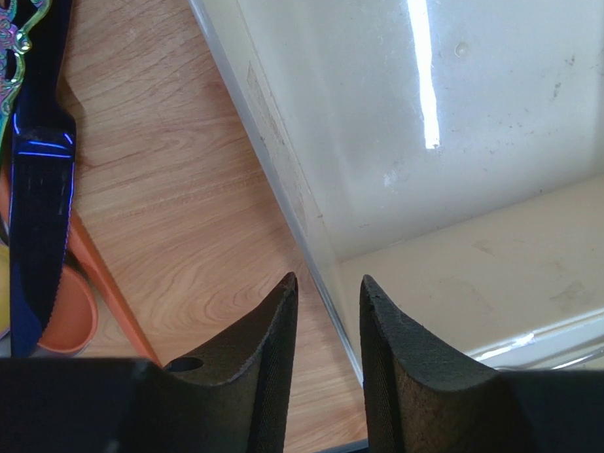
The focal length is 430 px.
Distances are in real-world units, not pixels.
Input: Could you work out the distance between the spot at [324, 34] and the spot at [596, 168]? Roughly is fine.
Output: roughly 14 centimeters
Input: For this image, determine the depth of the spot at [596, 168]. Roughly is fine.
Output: roughly 19 centimeters
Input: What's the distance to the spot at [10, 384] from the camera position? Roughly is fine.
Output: roughly 3 centimeters
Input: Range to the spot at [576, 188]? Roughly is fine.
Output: roughly 19 centimeters
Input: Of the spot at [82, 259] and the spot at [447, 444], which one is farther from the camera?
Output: the spot at [82, 259]
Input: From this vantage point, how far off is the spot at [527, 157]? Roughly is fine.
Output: roughly 18 centimeters
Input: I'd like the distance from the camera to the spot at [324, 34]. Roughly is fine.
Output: roughly 15 centimeters
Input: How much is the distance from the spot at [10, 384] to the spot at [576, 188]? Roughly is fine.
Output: roughly 22 centimeters
